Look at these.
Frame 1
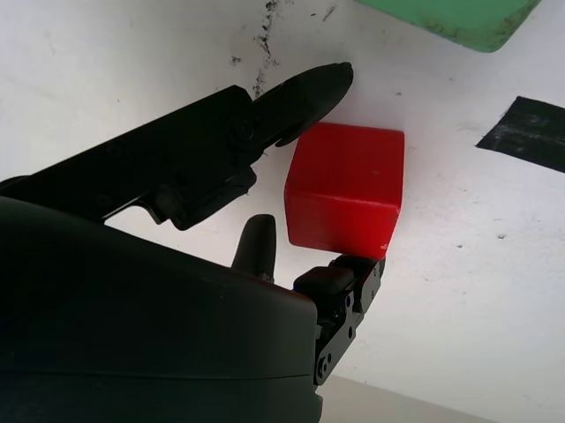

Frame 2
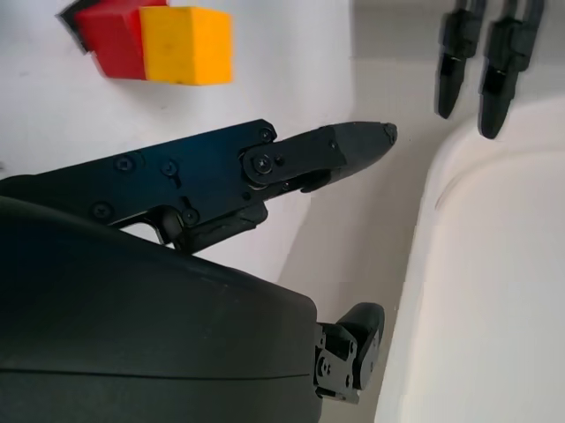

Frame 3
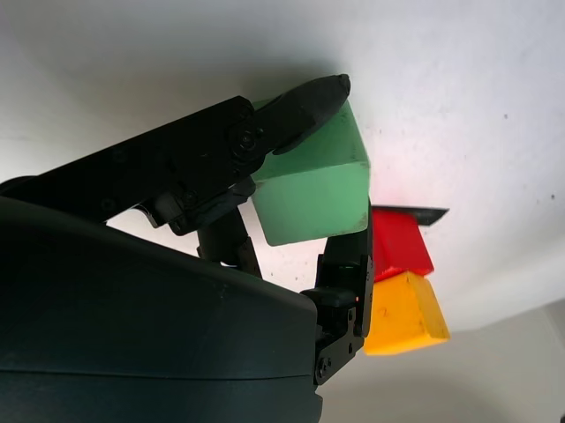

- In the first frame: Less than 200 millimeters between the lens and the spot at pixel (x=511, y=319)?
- No
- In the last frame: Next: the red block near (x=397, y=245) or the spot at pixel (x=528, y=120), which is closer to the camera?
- The spot at pixel (x=528, y=120)
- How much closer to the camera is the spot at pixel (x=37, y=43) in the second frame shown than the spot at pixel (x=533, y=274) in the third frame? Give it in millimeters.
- 254 millimeters
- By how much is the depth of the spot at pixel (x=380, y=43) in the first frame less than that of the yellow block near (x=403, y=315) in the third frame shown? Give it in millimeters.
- 97 millimeters
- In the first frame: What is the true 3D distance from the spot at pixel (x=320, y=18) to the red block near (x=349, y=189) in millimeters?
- 69 millimeters
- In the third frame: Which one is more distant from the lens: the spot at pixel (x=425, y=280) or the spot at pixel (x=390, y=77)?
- The spot at pixel (x=425, y=280)
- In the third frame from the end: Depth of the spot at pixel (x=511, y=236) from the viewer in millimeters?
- 213 millimeters
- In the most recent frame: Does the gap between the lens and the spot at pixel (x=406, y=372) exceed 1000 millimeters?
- No
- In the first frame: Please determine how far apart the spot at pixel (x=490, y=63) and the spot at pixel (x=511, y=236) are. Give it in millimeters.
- 124 millimeters
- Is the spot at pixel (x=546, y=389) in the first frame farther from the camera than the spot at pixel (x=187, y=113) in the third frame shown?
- Yes
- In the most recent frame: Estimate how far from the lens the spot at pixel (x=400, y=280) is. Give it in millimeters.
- 242 millimeters
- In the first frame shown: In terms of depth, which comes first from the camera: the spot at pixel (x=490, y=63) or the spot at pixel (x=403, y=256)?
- The spot at pixel (x=490, y=63)
